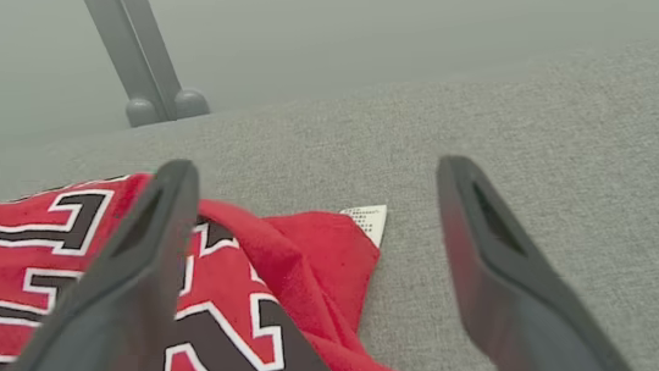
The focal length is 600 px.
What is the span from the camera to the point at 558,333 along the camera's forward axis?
7.6 centimetres

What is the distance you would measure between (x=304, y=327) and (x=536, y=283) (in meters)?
0.161

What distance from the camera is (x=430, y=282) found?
0.923ft

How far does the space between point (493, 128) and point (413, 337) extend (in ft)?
0.526

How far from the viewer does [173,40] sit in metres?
0.724

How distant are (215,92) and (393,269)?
53.6 cm

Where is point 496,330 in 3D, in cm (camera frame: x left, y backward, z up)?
(-2.2, -8.5, -1.9)

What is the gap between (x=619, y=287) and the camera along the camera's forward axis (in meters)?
0.264

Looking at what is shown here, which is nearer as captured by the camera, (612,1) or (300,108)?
(300,108)

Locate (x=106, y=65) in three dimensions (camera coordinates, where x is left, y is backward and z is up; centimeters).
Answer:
(28.5, -74.4, 15.4)

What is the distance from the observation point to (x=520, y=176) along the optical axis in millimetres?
327

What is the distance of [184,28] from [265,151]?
384mm

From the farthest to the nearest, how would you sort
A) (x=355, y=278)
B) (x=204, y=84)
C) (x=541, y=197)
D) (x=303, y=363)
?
(x=204, y=84) > (x=541, y=197) > (x=355, y=278) > (x=303, y=363)

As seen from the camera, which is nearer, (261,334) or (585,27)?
(261,334)

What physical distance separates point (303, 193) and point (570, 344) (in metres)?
0.277

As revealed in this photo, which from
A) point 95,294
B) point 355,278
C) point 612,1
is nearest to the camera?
point 95,294

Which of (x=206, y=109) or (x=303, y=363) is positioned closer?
(x=303, y=363)

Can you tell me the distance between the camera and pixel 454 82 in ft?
1.427

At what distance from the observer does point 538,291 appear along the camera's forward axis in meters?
0.081

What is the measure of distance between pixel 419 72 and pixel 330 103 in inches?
13.18

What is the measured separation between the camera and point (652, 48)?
1.404 ft

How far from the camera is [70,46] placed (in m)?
0.728

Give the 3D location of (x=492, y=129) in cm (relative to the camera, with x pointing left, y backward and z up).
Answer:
(-9.9, -37.0, 3.4)
